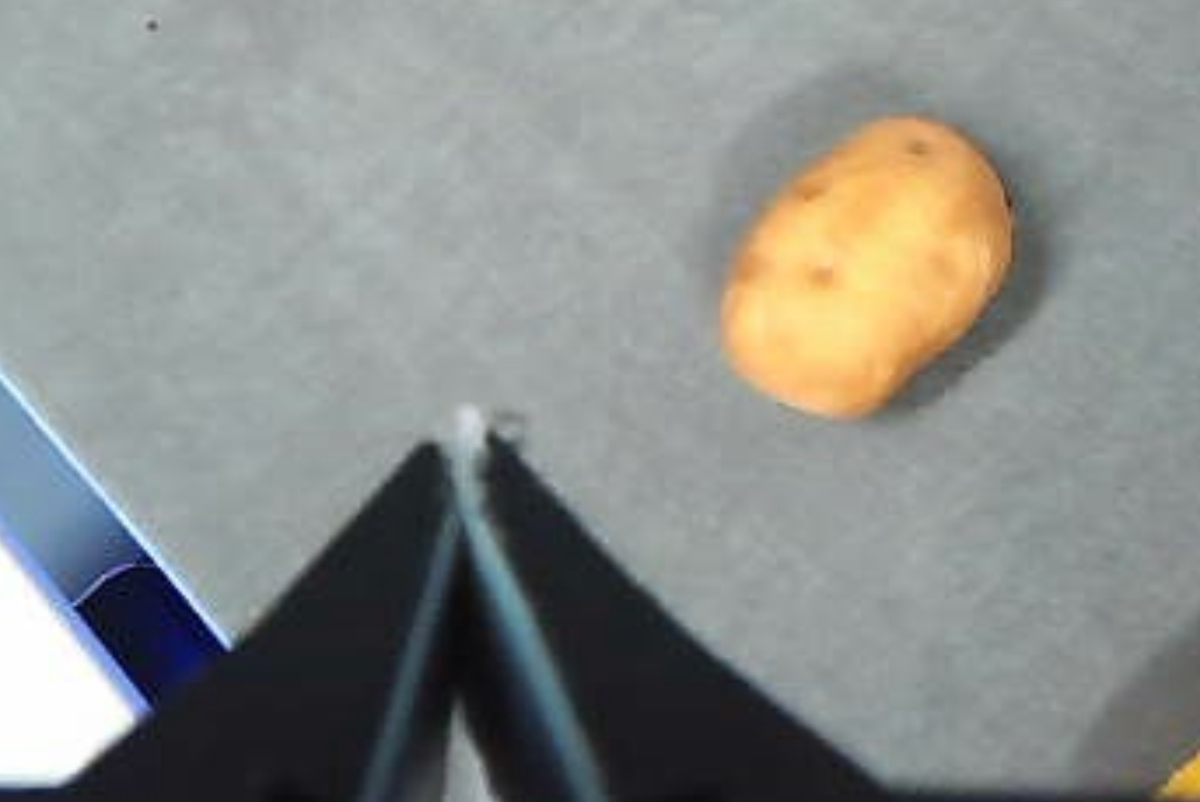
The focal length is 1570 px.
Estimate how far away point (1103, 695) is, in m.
0.42
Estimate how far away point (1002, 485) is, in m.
0.45
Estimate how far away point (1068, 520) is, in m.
0.44
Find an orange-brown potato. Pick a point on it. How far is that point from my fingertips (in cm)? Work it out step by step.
Where the fingertips would meet: pixel (467, 477), depth ≈ 13.4 cm
Orange-brown potato: pixel (872, 264), depth ≈ 41.6 cm
Ahead = object depth - fingertip depth = 41.6 - 13.4 = 28.2 cm
Right of the fingertips ≈ 10.7 cm
Down from the fingertips ≈ -0.2 cm
Distance = √(ahead² + right² + down²) = √(28.2² + 10.7² + (-0.2)²) = 30.2 cm
